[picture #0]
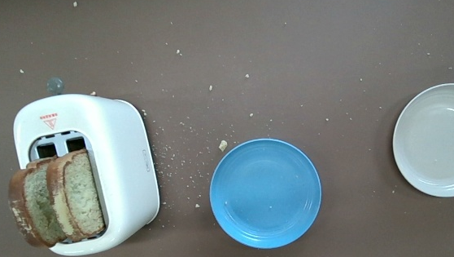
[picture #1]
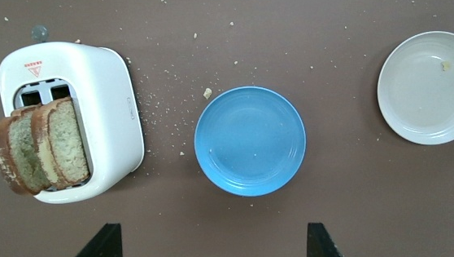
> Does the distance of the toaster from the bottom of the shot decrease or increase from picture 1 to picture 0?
Decrease
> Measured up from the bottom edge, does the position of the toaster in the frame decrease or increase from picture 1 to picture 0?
Decrease
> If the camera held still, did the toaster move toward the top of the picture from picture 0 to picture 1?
Yes
